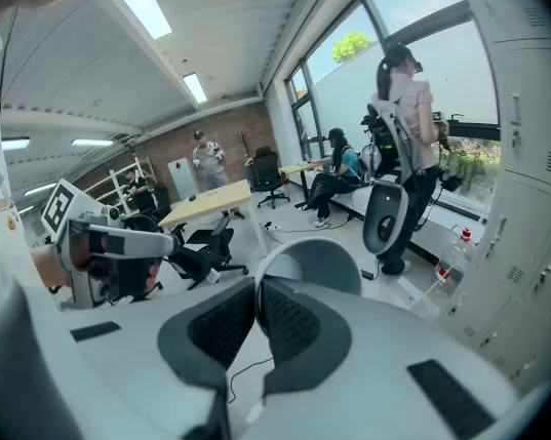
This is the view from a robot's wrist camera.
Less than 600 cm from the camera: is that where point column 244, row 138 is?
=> yes
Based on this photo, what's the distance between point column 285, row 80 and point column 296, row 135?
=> 135 cm
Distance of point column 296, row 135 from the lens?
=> 339 cm
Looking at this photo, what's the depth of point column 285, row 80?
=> 272 cm
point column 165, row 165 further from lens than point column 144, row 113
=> yes
